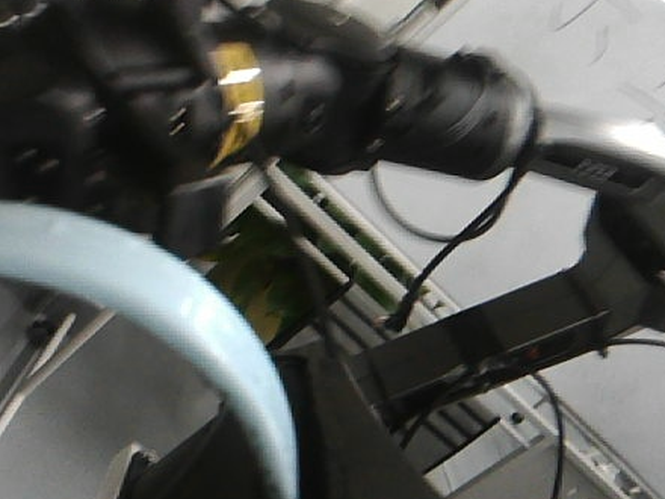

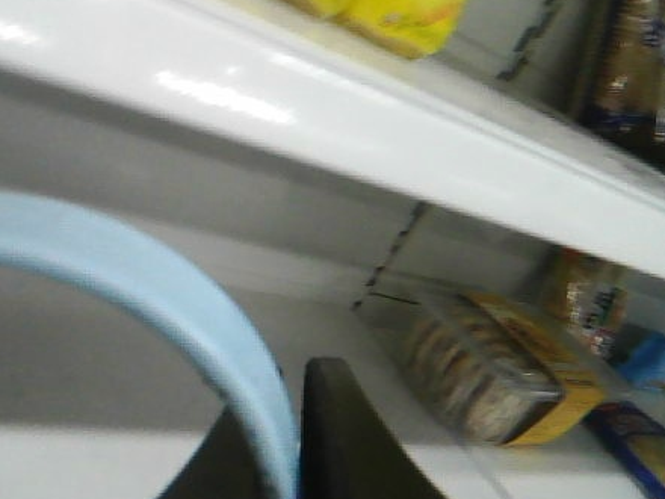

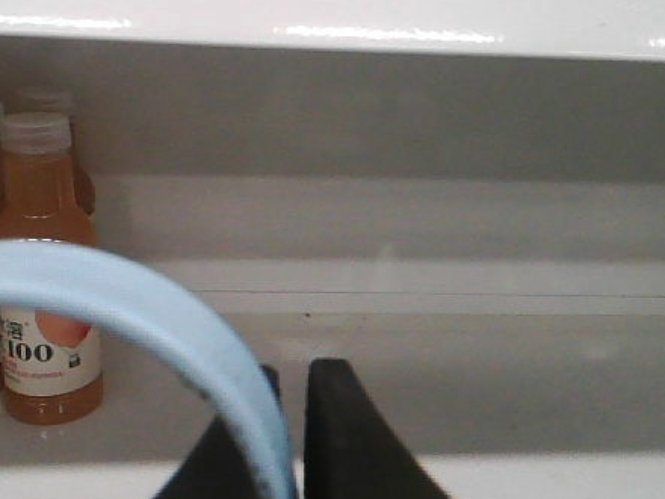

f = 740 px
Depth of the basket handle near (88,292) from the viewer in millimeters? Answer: 95mm or so.
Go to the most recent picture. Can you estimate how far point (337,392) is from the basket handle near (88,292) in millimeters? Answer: About 36mm apart.
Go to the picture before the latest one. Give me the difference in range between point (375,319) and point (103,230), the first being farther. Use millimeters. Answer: The gap is 732mm.
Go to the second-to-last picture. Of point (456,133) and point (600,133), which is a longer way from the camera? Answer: Point (600,133) is more distant.
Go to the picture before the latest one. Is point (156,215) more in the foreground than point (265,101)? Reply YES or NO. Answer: NO
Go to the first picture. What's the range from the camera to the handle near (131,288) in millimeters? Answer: Estimated at 84mm.
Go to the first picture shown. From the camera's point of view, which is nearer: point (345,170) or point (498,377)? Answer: I'd say point (345,170).
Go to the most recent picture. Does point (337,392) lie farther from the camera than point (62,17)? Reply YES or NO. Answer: NO
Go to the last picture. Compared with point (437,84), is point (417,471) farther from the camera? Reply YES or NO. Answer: NO
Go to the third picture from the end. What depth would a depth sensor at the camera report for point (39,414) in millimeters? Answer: Depth: 1496mm.
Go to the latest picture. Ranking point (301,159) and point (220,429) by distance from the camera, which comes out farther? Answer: It's point (301,159).
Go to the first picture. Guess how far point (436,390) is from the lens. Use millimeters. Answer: Depth: 504mm.
